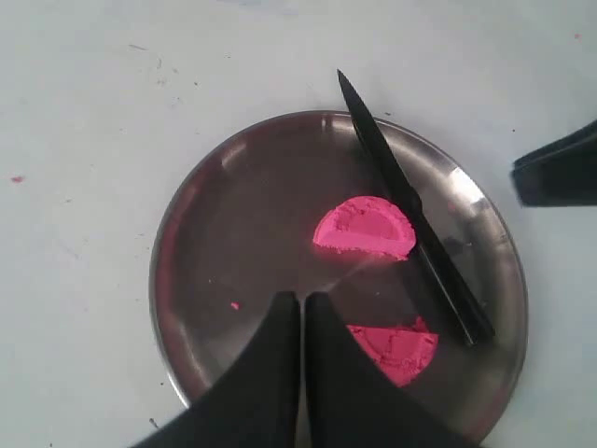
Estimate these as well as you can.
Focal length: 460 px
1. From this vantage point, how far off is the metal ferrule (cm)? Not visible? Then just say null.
null
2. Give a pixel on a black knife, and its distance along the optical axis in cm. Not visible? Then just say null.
(410, 214), 34.2 cm
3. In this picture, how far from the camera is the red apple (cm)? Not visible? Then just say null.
null
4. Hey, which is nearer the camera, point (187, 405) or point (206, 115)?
point (187, 405)
